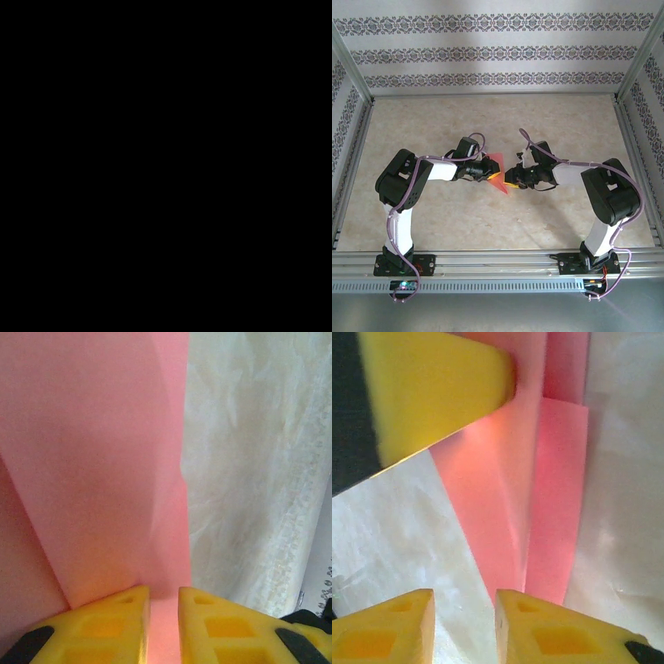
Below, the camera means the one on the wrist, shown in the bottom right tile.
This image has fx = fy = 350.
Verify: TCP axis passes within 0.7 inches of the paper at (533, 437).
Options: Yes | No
No
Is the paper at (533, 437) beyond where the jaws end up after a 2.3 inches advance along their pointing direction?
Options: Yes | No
No
